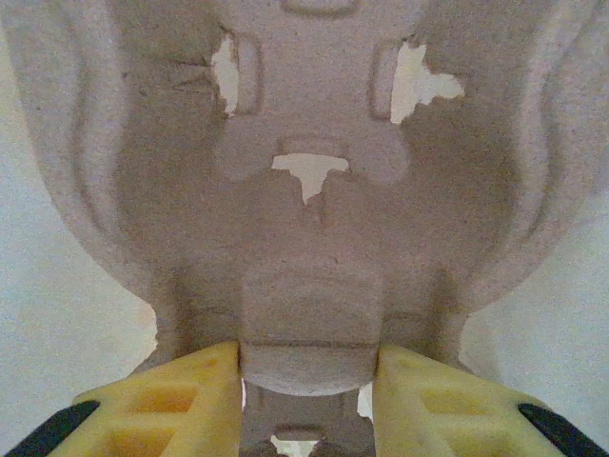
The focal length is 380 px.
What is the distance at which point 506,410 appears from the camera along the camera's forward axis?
0.06 meters

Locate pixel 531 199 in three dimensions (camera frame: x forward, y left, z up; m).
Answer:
(0.073, -0.045, 0.006)

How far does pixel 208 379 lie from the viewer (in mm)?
72

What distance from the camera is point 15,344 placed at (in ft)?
0.87

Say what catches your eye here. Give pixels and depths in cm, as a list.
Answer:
- brown pulp cup carrier (309, 219): 8.3 cm

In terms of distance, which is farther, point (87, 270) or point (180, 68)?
point (87, 270)

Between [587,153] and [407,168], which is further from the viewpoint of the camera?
[407,168]

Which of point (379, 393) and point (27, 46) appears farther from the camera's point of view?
point (379, 393)

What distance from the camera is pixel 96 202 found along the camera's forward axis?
7.4 cm

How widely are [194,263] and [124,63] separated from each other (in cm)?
4.2

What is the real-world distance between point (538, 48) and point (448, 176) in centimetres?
2.9

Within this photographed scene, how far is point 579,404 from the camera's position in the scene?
32.6 centimetres

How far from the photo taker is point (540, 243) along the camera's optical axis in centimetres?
7.5

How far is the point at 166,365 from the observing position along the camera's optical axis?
7.7cm

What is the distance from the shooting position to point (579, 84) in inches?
2.48

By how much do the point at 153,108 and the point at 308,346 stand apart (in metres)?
0.06

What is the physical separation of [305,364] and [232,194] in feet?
0.14

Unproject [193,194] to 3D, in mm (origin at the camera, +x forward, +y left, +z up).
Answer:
(88, 26, 8)
